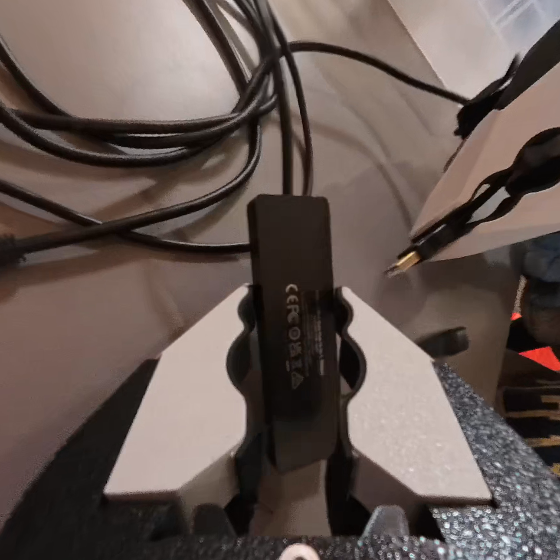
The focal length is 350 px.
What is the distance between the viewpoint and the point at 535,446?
0.245 m

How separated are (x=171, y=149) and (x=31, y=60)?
5.5cm

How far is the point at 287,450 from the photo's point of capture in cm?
13.0

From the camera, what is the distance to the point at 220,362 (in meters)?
0.091

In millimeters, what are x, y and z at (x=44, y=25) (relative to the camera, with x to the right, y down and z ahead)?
(-92, -98, 157)

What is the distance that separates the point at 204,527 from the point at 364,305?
3.25 inches

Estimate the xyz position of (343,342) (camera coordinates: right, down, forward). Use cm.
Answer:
(1.9, 1.9, 10.3)

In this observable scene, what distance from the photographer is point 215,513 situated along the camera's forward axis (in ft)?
0.179

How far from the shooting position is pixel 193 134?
0.533 feet

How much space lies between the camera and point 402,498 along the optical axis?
5.8cm

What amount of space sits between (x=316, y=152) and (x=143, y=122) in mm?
102

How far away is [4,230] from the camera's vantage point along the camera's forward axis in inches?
4.89

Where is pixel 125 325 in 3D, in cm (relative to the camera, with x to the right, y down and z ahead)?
(-5.7, 1.8, 13.2)

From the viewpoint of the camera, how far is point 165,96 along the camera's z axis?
17.6 cm

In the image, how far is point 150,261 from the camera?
0.477 ft

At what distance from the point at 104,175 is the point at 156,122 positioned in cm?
3.0
